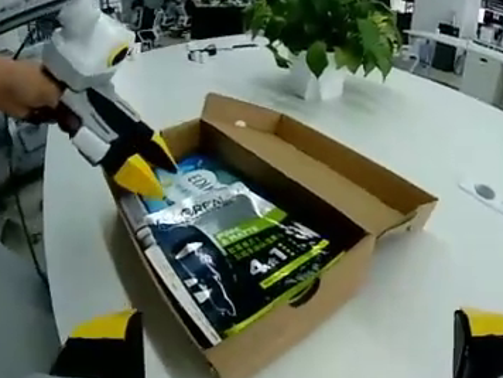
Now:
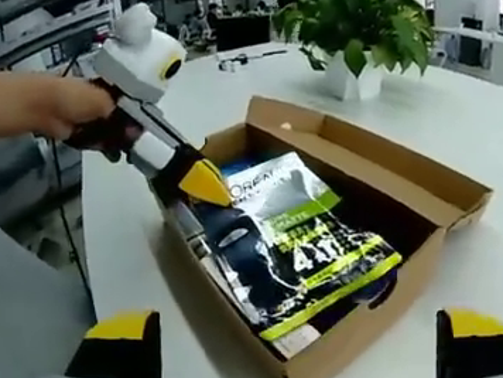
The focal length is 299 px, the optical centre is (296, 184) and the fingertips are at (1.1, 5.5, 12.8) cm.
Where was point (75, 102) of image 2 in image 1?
[27, 89]
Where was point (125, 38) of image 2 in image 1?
[70, 31]
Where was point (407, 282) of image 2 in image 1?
[334, 284]
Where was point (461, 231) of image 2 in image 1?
[398, 238]
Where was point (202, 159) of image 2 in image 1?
[135, 154]
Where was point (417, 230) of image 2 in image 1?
[352, 234]
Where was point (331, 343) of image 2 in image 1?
[255, 336]
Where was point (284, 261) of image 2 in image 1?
[226, 256]
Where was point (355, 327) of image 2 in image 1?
[282, 324]
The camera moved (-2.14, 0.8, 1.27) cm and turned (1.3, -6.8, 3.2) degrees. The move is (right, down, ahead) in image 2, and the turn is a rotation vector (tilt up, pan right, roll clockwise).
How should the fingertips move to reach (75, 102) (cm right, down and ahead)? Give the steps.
Same point in image 1: (27, 89)
Lens distortion: too large to triangulate
Depth by eye ≈ 20.7 cm
Right of the camera ≈ -19.9 cm
Down from the camera ≈ -7.4 cm
Offset = (right, down, depth) − fingertips = (-19.9, -7.4, 20.7) − (1.1, 5.5, 12.8) = (-21.0, -12.9, 7.9) cm
Between the fingers? no
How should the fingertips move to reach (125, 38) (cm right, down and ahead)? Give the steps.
Same point in image 1: (70, 31)
Lens distortion: too large to triangulate
Depth by eye ≈ 20.1 cm
Right of the camera ≈ -14.6 cm
Down from the camera ≈ -12.4 cm
Offset = (right, down, depth) − fingertips = (-14.6, -12.4, 20.1) − (1.1, 5.5, 12.8) = (-15.7, -17.9, 7.3) cm
Between the fingers? no
